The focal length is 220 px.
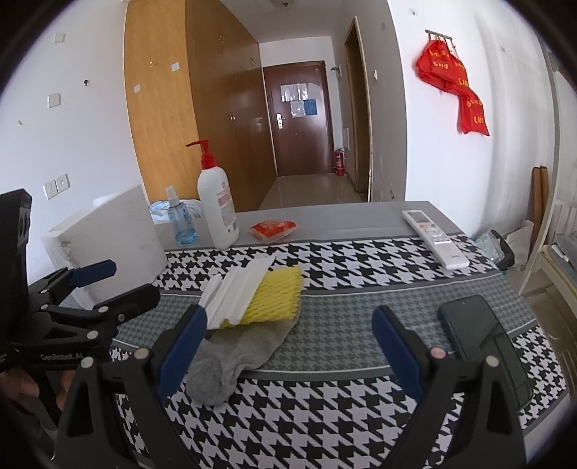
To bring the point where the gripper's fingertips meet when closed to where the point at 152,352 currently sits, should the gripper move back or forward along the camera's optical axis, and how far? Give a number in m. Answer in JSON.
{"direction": "back", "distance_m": 0.062}

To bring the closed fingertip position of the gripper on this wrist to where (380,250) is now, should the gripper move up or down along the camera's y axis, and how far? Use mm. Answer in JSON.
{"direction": "up", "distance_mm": 29}

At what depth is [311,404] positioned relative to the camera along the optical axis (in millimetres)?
153

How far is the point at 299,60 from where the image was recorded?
267.7cm

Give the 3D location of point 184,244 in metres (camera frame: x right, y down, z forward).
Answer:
(-0.223, -0.002, 0.435)

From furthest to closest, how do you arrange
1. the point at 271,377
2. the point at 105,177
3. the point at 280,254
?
the point at 105,177 → the point at 280,254 → the point at 271,377

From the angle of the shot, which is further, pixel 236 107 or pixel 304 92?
pixel 304 92

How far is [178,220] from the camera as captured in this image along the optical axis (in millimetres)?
407

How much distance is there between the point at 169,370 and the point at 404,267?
1.013ft

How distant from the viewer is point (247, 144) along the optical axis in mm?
2237

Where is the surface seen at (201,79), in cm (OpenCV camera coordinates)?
(-61.6, -117.2, 113.8)

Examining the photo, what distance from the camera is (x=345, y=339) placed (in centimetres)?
20.8

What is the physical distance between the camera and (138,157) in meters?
1.305

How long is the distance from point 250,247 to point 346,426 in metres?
0.317

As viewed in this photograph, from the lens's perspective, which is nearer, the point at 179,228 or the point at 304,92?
the point at 179,228

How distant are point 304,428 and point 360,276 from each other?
205 millimetres

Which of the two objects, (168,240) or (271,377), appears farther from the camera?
(168,240)

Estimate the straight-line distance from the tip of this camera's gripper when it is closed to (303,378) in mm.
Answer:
99

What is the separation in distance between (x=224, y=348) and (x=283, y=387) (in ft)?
0.231

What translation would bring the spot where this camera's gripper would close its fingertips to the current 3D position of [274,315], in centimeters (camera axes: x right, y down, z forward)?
(-1.4, 2.6, 6.2)

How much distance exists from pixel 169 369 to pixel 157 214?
1.578 meters

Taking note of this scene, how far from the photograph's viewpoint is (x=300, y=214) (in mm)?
483

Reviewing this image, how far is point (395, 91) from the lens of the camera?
0.998 metres

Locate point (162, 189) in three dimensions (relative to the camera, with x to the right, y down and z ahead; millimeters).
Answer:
(-962, -423, 1444)

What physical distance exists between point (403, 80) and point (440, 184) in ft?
2.230

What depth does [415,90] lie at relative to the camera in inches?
33.33

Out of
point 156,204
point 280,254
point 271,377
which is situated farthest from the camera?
point 156,204
